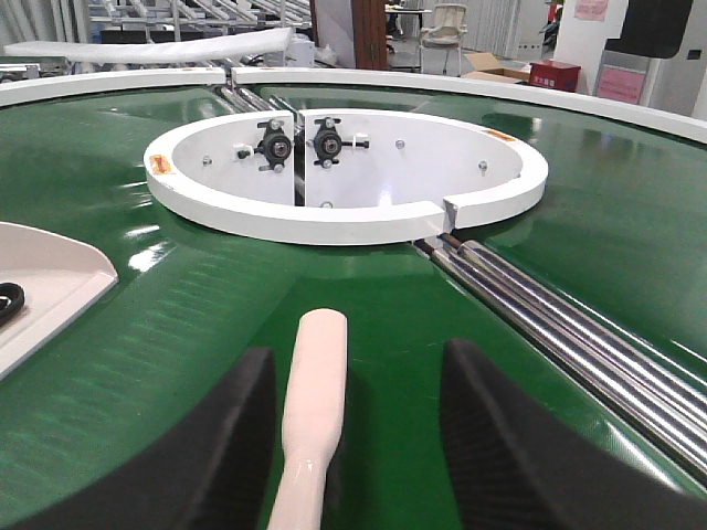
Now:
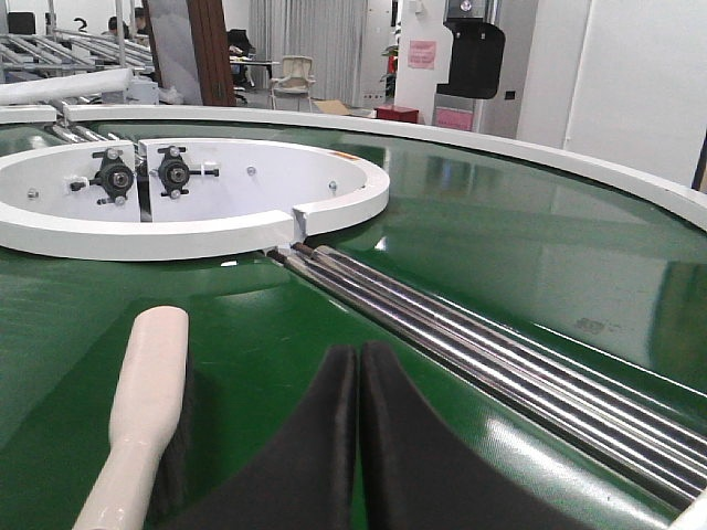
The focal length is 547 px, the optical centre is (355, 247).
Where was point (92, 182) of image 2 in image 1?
[255, 151]
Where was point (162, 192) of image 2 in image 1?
[316, 161]
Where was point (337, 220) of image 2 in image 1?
[489, 213]
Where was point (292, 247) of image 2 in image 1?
[438, 237]
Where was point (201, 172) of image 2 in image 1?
[352, 144]
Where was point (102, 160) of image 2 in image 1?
[265, 130]
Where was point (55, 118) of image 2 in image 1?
[224, 80]
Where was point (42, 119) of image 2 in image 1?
[213, 81]
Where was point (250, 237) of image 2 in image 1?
[400, 229]
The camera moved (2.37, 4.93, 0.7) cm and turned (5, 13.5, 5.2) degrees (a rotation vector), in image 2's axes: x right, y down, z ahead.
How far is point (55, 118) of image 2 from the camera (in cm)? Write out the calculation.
Same point in image 1: (224, 80)
Lens distortion: small
Corrected for the turn = (224, 80) rotated by (-5, -13.5, -5.2) degrees = (68, 138)
Disparity in y = 138 - 118 = 20 px
Pixels from centre = 138 - 247 = -109 px
Depth = (focal length * move down - pixels from centre * move ahead) / disparity = (547 * 4.93 - (-109) * 0.7) / 20 = (2696.71 - (-76.3)) / 20 = 2773.01 / 20 = 138.7 cm
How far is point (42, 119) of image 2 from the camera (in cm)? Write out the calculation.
Same point in image 1: (213, 81)
Lens distortion: small
Corrected for the turn = (213, 81) rotated by (-5, -13.5, -5.2) degrees = (55, 139)
Disparity in y = 139 - 119 = 20 px
Pixels from centre = 139 - 247 = -108 px
Depth = (focal length * move down - pixels from centre * move ahead) / disparity = (547 * 4.93 - (-108) * 0.7) / 20 = (2696.71 - (-75.6)) / 20 = 2772.31 / 20 = 138.6 cm
